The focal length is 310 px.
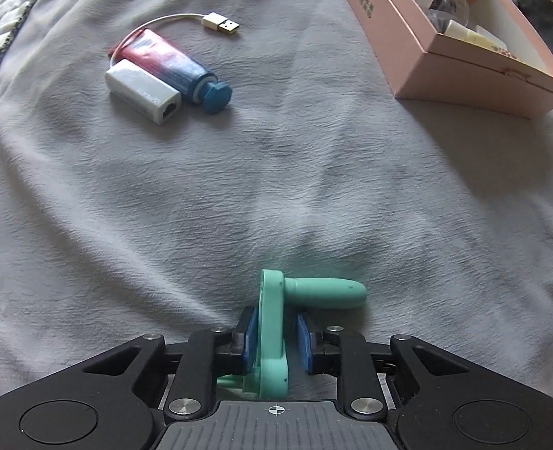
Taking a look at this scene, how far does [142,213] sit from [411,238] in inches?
6.12

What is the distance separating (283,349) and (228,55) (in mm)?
196

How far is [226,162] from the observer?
17.5cm

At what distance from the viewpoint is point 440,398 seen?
0.056 metres

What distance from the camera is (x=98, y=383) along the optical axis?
6.0cm

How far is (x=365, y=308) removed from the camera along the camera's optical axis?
0.517ft

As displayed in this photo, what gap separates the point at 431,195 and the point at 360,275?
7.4 centimetres

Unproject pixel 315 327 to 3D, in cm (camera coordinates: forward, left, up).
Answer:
(11.4, -1.5, -4.0)

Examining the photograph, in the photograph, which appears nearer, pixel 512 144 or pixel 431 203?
pixel 431 203

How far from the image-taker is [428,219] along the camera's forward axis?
177mm

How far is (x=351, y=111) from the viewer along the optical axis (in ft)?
0.643

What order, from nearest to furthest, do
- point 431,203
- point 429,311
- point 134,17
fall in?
point 429,311, point 431,203, point 134,17

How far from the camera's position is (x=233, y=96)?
19.4 cm

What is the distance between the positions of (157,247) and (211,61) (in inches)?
5.45

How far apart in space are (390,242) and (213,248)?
0.099 metres

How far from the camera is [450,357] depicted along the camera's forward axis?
75 mm

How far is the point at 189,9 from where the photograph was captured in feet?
0.688

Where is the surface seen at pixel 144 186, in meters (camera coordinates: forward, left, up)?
(0.165, 0.076, 0.023)

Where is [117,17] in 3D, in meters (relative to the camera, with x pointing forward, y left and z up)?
(0.204, 0.142, 0.190)

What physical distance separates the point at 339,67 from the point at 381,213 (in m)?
0.117

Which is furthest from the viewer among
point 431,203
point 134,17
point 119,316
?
point 134,17

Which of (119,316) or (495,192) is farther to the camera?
(495,192)

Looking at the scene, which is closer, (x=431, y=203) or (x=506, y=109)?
(x=431, y=203)
